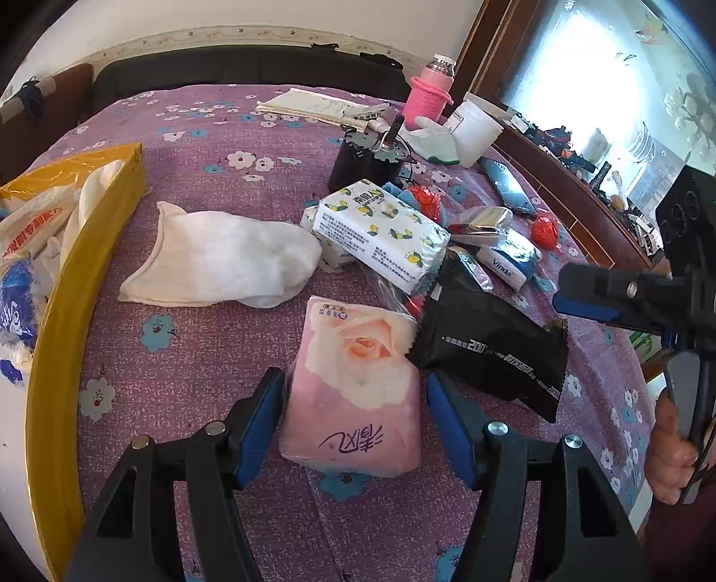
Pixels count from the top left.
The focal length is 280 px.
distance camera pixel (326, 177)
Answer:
0.250 m
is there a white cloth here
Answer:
yes
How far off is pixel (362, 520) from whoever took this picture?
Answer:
0.092 m
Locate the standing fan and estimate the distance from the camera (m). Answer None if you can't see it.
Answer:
None
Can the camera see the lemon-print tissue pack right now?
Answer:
yes
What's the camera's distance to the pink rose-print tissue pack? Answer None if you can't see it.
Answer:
0.107 m
